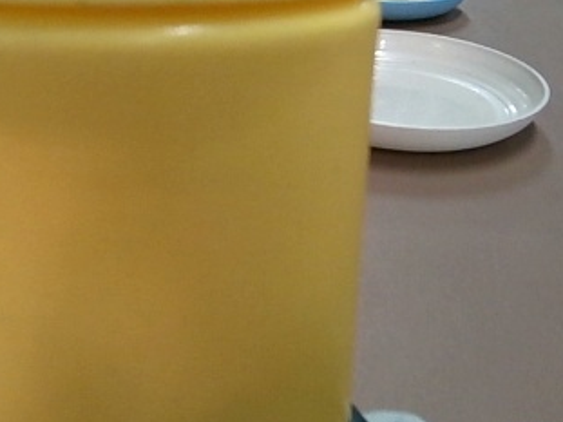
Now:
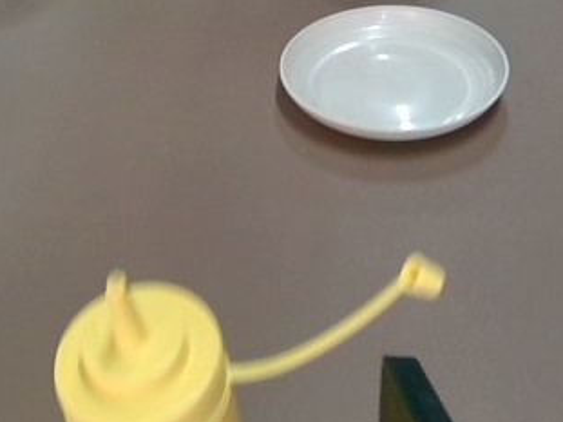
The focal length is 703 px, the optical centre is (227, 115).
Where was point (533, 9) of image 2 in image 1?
[549, 58]
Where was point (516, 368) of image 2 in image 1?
out of view
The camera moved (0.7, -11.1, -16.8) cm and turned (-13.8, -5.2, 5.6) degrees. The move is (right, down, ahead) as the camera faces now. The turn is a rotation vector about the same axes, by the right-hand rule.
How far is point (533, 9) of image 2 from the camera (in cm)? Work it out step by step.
Same point in image 1: (549, 58)
Lens distortion: small
Without the rotation = (549, 58) rotated by (13.8, 5.2, -5.6) degrees = (635, -166)
Disparity in y = -166 - 9 = -175 px
Pixels from centre = -166 - 115 = -281 px
Depth = (focal length * move down - pixels from centre * move ahead) / disparity = (703 * (-11.1) - (-281) * (-16.8)) / (-175) = (-7803.3 - 4720.8) / (-175) = -12524.1 / (-175) = 71.6 cm
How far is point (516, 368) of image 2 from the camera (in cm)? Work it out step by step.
Same point in image 1: out of view, so can't triangulate
Depth: about 40.2 cm
